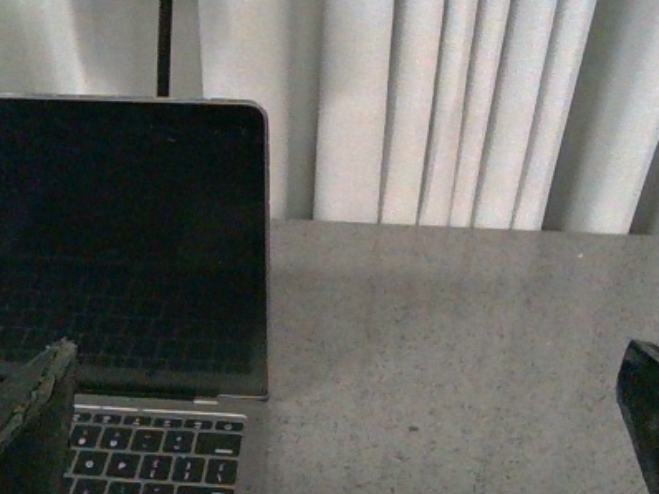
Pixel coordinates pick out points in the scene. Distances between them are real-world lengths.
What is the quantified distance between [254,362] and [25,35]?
1.285 ft

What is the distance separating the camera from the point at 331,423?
427 millimetres

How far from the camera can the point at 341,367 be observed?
0.469m

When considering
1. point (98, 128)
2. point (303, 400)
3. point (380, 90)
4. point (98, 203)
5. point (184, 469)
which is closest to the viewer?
point (98, 128)

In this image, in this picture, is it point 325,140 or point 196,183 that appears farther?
point 325,140

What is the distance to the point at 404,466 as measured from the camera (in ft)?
1.320

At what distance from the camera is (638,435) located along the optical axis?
0.103 meters

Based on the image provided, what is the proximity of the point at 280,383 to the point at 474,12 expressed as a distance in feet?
1.031

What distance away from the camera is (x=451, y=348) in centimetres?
49.2

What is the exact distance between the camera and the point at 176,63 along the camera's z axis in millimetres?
563

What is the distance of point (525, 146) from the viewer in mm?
582

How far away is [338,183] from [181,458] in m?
0.301

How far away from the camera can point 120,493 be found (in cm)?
36.7

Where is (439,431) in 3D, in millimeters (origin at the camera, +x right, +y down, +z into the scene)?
(69, 116, 426)

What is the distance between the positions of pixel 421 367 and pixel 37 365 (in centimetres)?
40.6

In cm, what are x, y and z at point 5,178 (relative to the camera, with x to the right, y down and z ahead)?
(-16.3, -3.5, 32.1)

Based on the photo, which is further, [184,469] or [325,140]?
[325,140]

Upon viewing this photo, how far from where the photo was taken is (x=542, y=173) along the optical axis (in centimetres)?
60.2

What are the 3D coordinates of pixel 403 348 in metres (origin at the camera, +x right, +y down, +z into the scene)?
(0.053, 0.074, 0.489)

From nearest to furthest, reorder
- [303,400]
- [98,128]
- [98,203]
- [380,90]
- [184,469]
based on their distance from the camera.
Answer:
[98,128], [98,203], [184,469], [303,400], [380,90]

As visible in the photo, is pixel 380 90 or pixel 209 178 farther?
pixel 380 90

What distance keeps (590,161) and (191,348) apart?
1.376ft

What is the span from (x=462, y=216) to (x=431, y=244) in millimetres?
51
